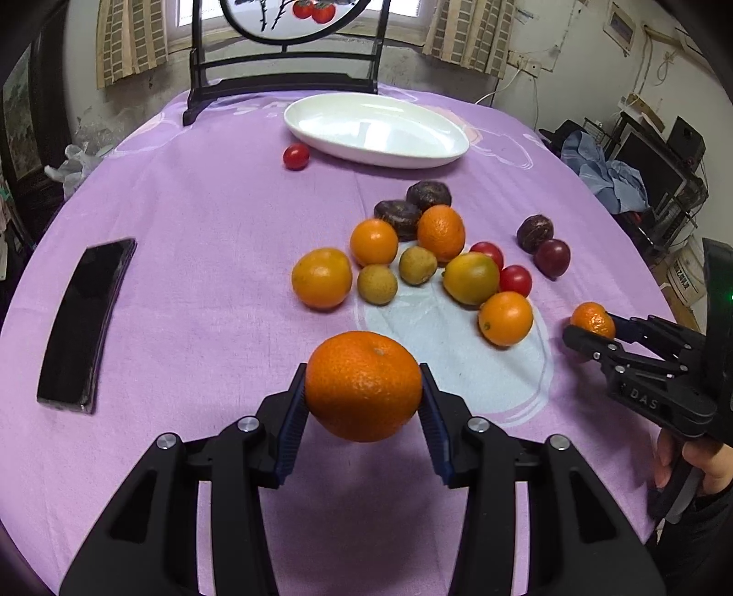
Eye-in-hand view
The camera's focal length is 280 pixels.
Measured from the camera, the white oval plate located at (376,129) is 0.360 meters away.
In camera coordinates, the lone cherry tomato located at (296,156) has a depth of 0.265 meters.
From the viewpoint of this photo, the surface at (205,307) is 0.170 meters away.
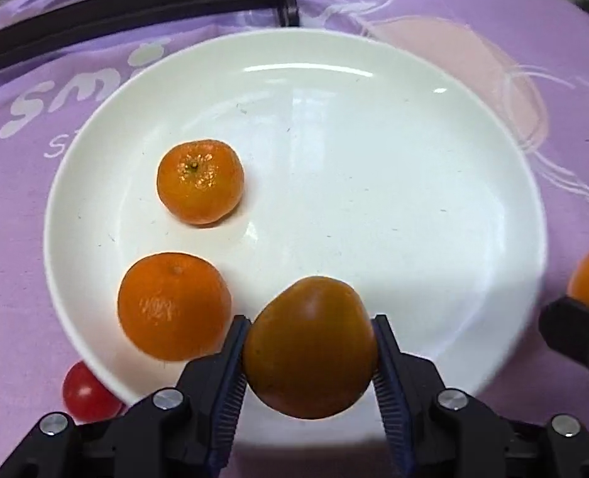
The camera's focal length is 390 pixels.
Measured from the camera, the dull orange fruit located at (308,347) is 0.092 meters away.
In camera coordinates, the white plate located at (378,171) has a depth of 0.215 meters.
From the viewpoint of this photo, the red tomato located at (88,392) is 0.136 meters away.
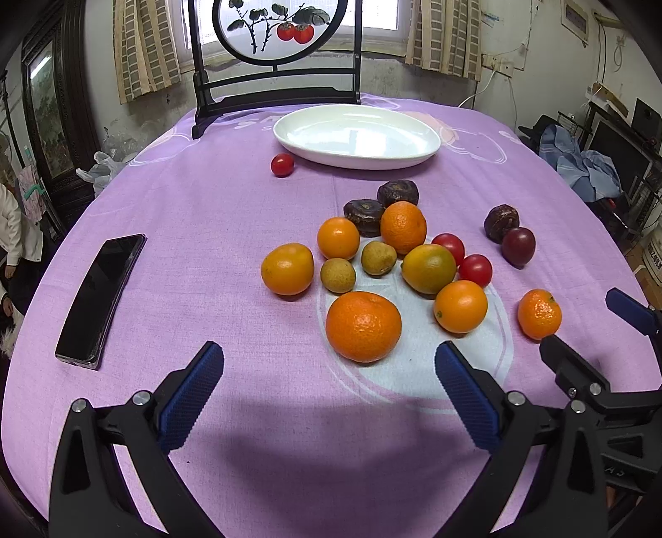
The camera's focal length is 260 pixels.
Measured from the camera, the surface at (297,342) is 0.167 meters away.
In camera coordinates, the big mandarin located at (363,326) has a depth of 0.137 meters.
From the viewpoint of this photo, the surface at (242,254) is 0.217 meters away.
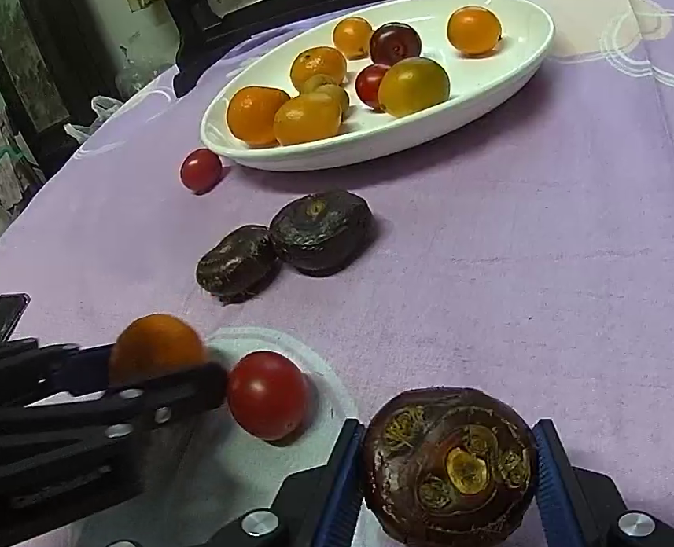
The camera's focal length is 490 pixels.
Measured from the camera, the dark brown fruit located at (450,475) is 0.096 meters away.
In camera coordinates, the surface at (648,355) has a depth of 0.133 meters.
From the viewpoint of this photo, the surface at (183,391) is 0.161 meters away.
